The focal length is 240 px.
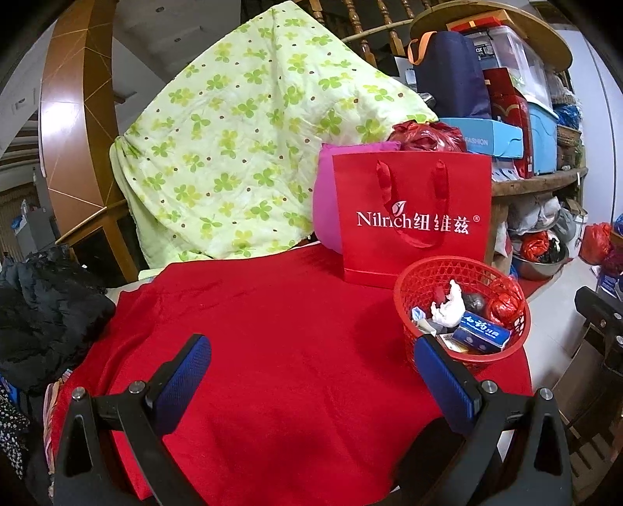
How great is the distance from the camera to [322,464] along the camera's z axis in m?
0.257

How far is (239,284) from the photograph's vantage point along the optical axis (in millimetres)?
758

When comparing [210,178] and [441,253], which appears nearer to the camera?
[441,253]

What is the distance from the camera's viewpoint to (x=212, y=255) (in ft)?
3.220

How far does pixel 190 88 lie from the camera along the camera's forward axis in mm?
839

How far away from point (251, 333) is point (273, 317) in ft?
0.231

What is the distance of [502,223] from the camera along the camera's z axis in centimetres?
68.2

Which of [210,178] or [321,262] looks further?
[210,178]

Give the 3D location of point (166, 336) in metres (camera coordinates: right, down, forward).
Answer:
(-0.423, 0.202, 0.585)

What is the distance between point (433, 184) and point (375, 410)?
0.430 m

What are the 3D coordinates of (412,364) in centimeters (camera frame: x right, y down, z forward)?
(17.8, 17.2, 37.2)

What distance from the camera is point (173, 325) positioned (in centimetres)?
63.3

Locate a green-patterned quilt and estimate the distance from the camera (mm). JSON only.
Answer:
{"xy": [234, 163], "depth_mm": 1028}

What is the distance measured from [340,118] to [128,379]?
41.14 inches

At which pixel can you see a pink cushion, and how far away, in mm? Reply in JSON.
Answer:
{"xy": [327, 202], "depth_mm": 753}

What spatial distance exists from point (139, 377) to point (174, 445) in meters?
0.245

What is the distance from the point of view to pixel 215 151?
98.5cm

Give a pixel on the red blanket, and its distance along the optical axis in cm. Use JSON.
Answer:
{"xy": [273, 331], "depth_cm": 53.7}

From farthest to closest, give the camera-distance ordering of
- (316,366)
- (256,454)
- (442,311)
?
1. (316,366)
2. (442,311)
3. (256,454)

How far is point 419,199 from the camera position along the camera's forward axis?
0.450m

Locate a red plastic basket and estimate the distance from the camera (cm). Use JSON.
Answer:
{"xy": [420, 280], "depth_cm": 41.7}
